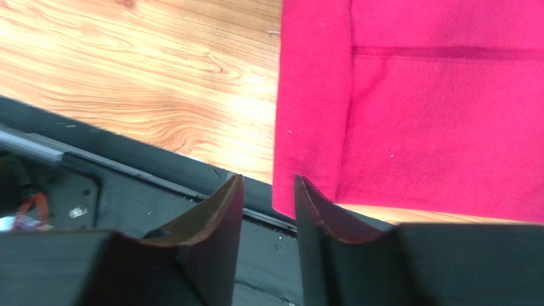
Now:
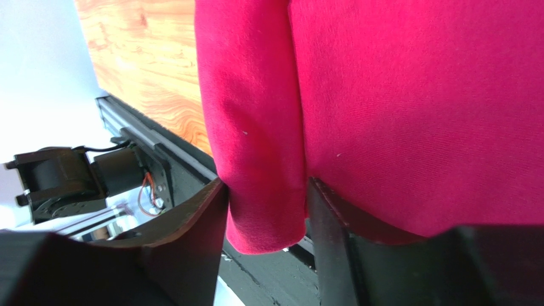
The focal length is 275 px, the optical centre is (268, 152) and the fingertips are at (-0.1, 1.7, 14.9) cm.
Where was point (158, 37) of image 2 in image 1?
[156, 28]
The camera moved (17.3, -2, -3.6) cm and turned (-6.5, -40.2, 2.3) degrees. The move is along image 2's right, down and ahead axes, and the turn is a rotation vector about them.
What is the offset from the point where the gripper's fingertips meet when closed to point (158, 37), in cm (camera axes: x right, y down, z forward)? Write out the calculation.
Match in image 1: (156, 28)
Lens distortion: small
With the camera's turn undone = (156, 28) rotated by (6.5, 40.2, -2.3) degrees = (351, -7)
Shift in x = 351 - 158 = 193 px
Pixels from centre = 351 - 268 = 83 px
Depth = (focal length * move right - pixels from centre * move ahead) / shift = (275 * 17.3 - 83 * (-3.6)) / 193 = (4757.5 - (-298.8)) / 193 = 5056.3 / 193 = 26.2 cm
Right of the camera = (x - centre x) * depth / focal length = (158 - 268) * 26.2 / 275 = -10.5 cm
Down from the camera = (y - centre y) * depth / focal length = (37 - 152) * 26.2 / 275 = -11.0 cm
Offset = (right, down, depth) - fingertips = (-10.5, -11.0, 26.2) - (-0.1, 1.7, 14.9) = (-10.4, -12.7, 11.3) cm
Would closing now pinch that exact spot? no
